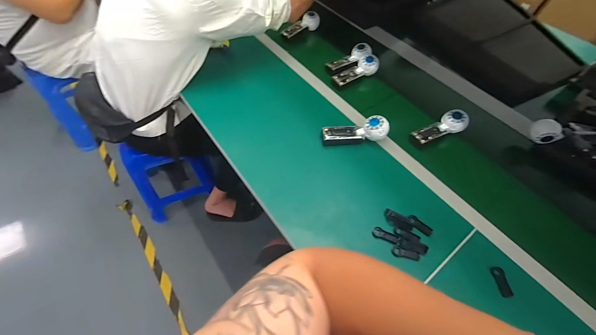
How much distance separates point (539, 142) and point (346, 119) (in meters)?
0.53

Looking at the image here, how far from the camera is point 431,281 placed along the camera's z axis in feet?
1.62

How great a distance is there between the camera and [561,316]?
1.513 feet

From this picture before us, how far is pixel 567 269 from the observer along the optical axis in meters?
0.68

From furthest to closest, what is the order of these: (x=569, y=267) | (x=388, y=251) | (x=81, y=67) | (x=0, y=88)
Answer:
(x=0, y=88), (x=81, y=67), (x=569, y=267), (x=388, y=251)

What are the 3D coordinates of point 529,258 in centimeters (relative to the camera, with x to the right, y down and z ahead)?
(47.8, 18.7, 53.3)

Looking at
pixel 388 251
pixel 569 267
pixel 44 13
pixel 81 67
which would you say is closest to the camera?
pixel 388 251

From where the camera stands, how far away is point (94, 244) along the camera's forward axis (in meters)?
1.17

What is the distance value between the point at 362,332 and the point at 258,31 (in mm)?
761

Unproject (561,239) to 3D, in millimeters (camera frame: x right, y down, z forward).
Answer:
(670, 184, 655)

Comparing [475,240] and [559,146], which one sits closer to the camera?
[475,240]

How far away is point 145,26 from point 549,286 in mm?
1056

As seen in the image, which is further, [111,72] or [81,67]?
[81,67]

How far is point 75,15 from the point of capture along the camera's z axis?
3.539 ft

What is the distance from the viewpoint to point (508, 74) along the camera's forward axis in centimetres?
92.1

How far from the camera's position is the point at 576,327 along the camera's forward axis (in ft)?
1.48

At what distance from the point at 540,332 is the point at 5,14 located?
185.1 cm

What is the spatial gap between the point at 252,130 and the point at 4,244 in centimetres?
147.6

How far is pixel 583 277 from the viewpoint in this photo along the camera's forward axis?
2.152 feet

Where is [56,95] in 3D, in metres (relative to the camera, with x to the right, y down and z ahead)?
(-1.211, -0.358, 1.290)

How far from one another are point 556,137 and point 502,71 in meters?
0.38

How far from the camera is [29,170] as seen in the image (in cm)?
191.2
